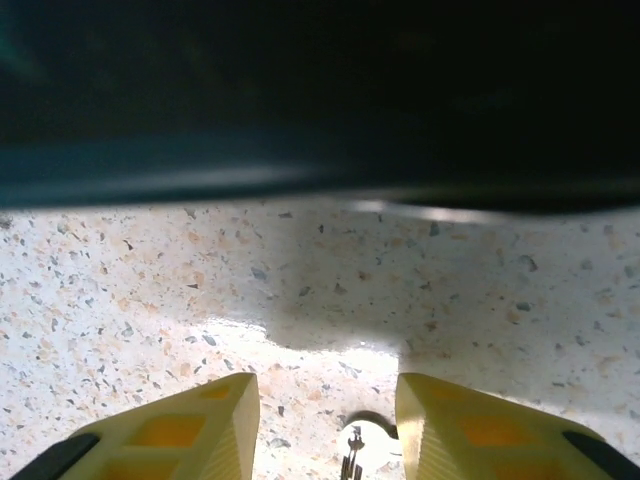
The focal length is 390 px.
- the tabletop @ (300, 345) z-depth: 10.5 centimetres
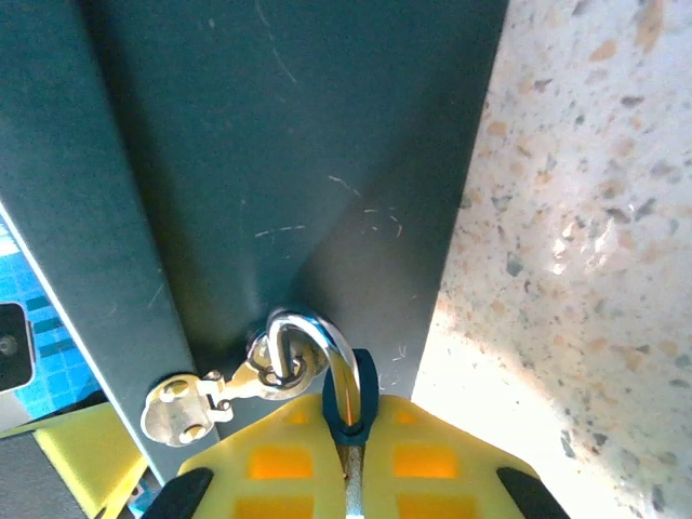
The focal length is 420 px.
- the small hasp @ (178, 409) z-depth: 8.1 centimetres
